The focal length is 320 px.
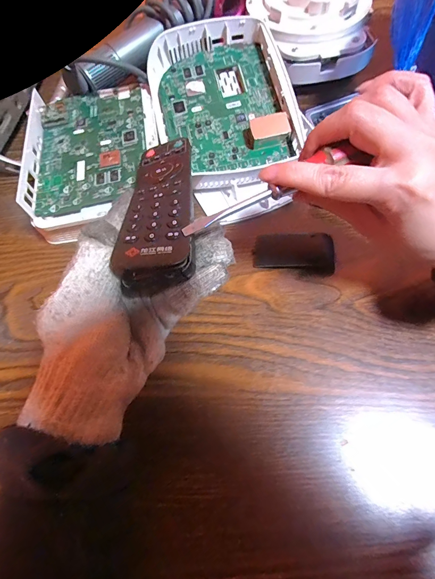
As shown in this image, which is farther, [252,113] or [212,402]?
[252,113]

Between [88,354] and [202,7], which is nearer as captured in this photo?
[88,354]

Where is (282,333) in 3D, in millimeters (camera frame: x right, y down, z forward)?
(53, 36, 259)

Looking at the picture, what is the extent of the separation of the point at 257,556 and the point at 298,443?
0.072 meters

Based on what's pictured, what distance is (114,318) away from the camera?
0.179 meters

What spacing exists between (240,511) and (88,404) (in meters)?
0.126

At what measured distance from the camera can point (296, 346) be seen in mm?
254

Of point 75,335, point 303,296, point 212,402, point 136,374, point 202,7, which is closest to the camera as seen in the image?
point 75,335

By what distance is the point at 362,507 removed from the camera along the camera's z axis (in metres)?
0.208

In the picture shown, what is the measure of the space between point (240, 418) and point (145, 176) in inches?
7.77

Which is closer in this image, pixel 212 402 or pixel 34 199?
pixel 212 402

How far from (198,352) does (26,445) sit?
0.129 meters

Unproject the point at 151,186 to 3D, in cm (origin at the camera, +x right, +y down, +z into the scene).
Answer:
(-4.9, -7.6, 23.2)

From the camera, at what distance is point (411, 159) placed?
0.164 metres

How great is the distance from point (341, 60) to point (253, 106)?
0.360 ft

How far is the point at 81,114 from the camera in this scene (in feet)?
1.073

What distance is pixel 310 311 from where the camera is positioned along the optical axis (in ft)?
0.871

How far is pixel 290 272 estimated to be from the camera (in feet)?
0.920

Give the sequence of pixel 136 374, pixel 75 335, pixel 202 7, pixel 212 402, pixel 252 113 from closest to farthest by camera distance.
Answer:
pixel 75 335 → pixel 136 374 → pixel 212 402 → pixel 252 113 → pixel 202 7

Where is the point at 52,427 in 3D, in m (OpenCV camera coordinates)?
(-0.087, 0.072, 0.166)

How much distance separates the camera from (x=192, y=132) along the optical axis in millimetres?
323

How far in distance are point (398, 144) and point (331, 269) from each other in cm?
12.6

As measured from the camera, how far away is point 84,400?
0.173 m
